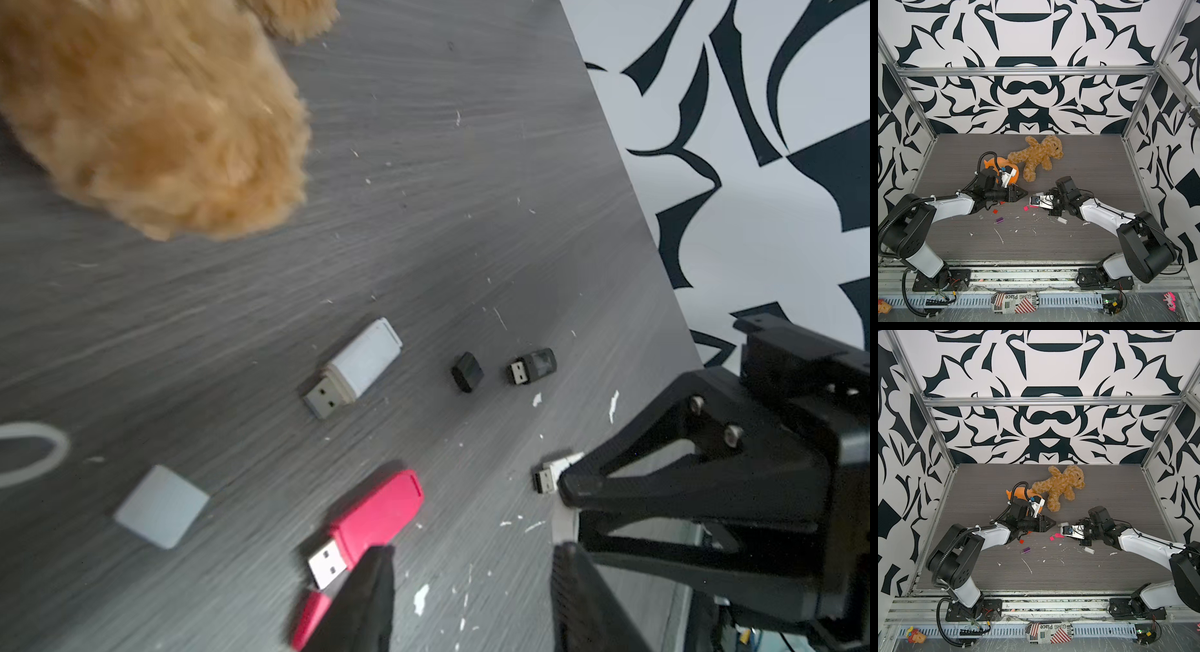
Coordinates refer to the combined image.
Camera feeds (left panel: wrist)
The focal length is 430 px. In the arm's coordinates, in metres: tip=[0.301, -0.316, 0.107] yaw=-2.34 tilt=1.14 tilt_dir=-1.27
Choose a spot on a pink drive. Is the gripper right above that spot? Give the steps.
Pink drive: at (371, 524)
Going straight down, the gripper lands at: (281, 564)
Error right in the picture ≈ 0.030 m
Error up in the picture ≈ 0.012 m
Picture right, in the arm's axes = (cos(yaw), sin(yaw)) = (cos(-2.34), sin(-2.34)) = (-0.696, -0.718)
Picture up, in the arm's axes = (-sin(yaw), cos(yaw)) = (0.718, -0.696)
Move = error right × picture right + error up × picture up = 0.030 × (-0.696, -0.718) + 0.012 × (0.718, -0.696) = (-0.012, -0.030) m
New position = tip + move = (0.301, -0.316) + (-0.012, -0.030) = (0.289, -0.346) m
Distance to move = √((-0.012)² + (-0.030)²) = 0.032 m
Lined up (within 0.02 m)? 0.032 ≥ 0.02, so no
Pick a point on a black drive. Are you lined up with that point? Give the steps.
Black drive: at (532, 366)
Going straight down, the gripper lands at: (281, 564)
Error right in the picture ≈ 0.145 m
Error up in the picture ≈ 0.106 m
Picture right, in the arm's axes = (cos(yaw), sin(yaw)) = (cos(-2.34), sin(-2.34)) = (-0.696, -0.718)
Picture up, in the arm's axes = (-sin(yaw), cos(yaw)) = (0.718, -0.696)
Move = error right × picture right + error up × picture up = 0.145 × (-0.696, -0.718) + 0.106 × (0.718, -0.696) = (-0.025, -0.178) m
New position = tip + move = (0.301, -0.316) + (-0.025, -0.178) = (0.276, -0.494) m
Distance to move = √((-0.025)² + (-0.178)²) = 0.180 m
Lined up (within 0.02 m)? 0.180 ≥ 0.02, so no
